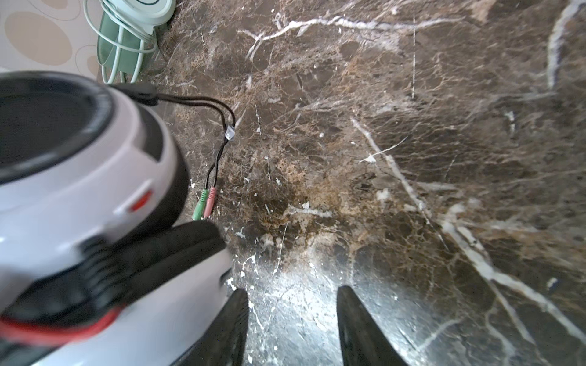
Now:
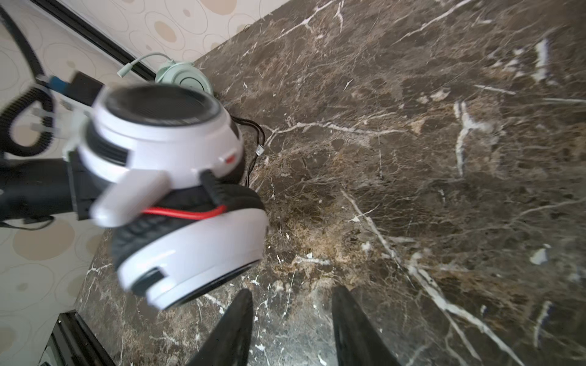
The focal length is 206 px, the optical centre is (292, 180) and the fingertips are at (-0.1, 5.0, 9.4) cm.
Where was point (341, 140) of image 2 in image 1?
[355, 44]
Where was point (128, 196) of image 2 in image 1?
out of view
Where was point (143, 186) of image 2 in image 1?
out of view
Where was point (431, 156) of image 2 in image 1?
[501, 58]
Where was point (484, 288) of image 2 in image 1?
[558, 255]
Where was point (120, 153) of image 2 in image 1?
out of view
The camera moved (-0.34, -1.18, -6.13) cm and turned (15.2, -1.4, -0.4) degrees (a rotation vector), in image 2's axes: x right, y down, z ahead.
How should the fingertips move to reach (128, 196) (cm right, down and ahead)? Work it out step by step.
Same point in image 1: out of view, so can't triangulate
Estimated depth ≈ 10.2 cm
Right of the camera = (x - centre x) * depth / focal length = (128 - 292) * 10.2 / 206 = -8.1 cm
Down from the camera = (y - centre y) * depth / focal length = (196 - 180) * 10.2 / 206 = 0.8 cm
From the fingertips = (right, down, depth) - fingertips = (-8.1, 0.8, 10.2) - (-0.1, 5.0, 9.4) = (-8.0, -4.2, 0.8) cm
Is that point where the fingertips would close? no
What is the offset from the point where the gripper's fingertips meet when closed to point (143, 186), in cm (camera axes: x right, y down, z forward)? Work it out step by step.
Same point in image 1: out of view, so can't triangulate
Estimated depth ≈ 10.7 cm
Right of the camera = (x - centre x) * depth / focal length = (143 - 292) * 10.7 / 206 = -7.7 cm
Down from the camera = (y - centre y) * depth / focal length = (186 - 180) * 10.7 / 206 = 0.3 cm
From the fingertips = (right, down, depth) - fingertips = (-7.7, 0.3, 10.7) - (-0.1, 5.0, 9.4) = (-7.6, -4.7, 1.3) cm
Is that point where the fingertips would close? no
